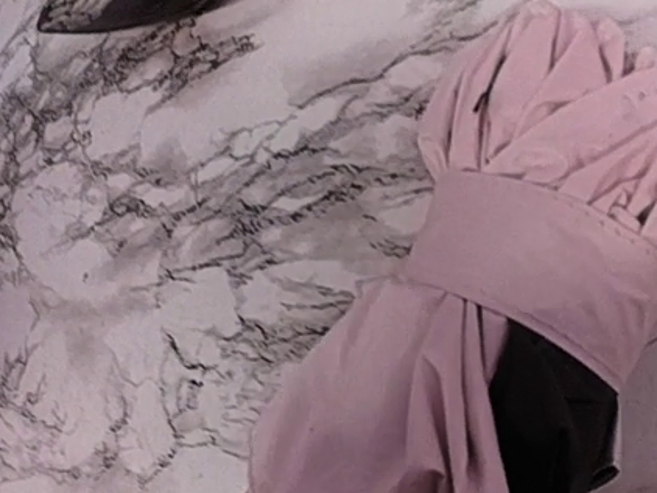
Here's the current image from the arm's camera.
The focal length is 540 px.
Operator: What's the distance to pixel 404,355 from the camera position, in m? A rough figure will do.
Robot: ~0.10 metres
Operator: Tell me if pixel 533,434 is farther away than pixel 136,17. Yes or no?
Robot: no
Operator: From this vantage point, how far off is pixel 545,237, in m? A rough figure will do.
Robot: ~0.10 metres
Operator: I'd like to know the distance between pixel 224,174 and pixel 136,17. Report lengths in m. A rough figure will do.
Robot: ~0.13 metres
